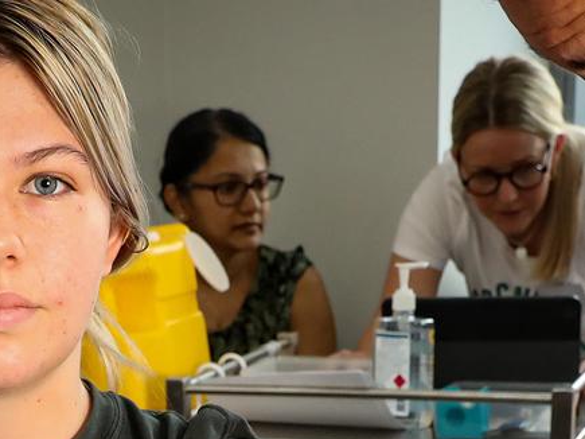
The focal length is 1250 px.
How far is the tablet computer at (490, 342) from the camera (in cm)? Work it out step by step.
Endpoints: (416, 316), (581, 309)
Physical size ≈ 29.0 cm
Size in the image = √((581 − 416)² + (316 − 309)²) = 165 px
Depth = focal length × physical size ÷ size in the image = 1250 × 29.0 ÷ 165 = 219.7 cm
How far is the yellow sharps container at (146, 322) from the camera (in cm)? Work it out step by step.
Endpoints: (154, 225), (154, 410)
Physical size ≈ 31.5 cm
Size in the image = 410 − 225 = 185 px
Depth = focal length × physical size ÷ size in the image = 1250 × 31.5 ÷ 185 = 212.8 cm
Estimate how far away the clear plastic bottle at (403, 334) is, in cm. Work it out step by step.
Endpoints: (410, 262), (406, 426)
Physical size ≈ 28.2 cm
Size in the image = √((410 − 406)² + (426 − 262)²) = 164 px
Depth = focal length × physical size ÷ size in the image = 1250 × 28.2 ÷ 164 = 214.9 cm
